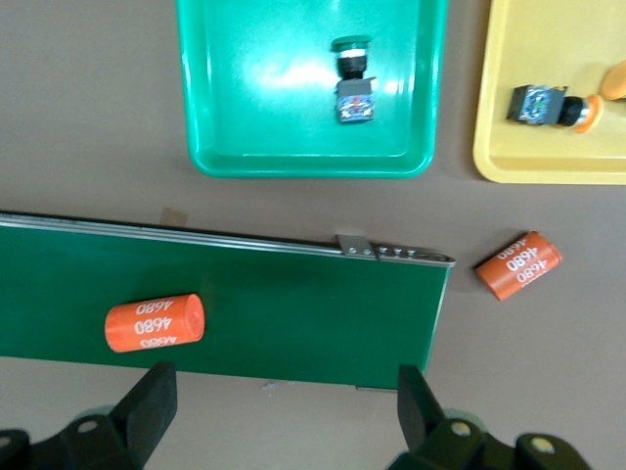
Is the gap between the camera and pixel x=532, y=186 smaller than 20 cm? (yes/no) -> no
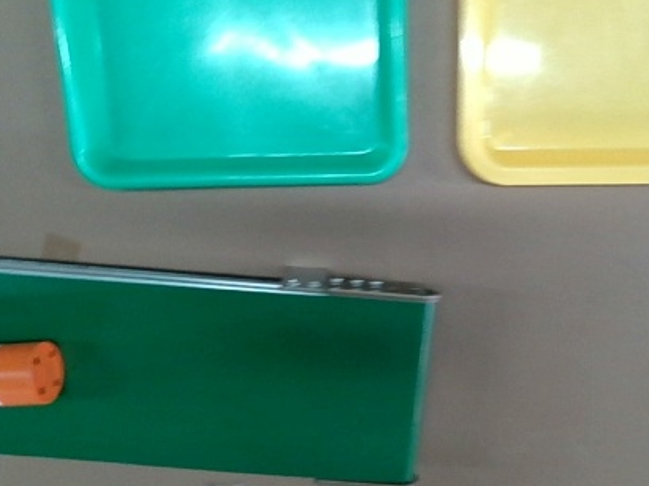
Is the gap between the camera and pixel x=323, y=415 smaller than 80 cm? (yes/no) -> yes
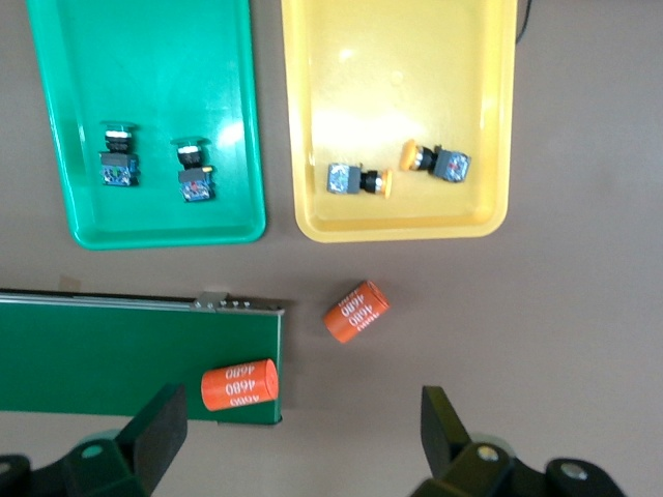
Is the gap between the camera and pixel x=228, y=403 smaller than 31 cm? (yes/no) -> no
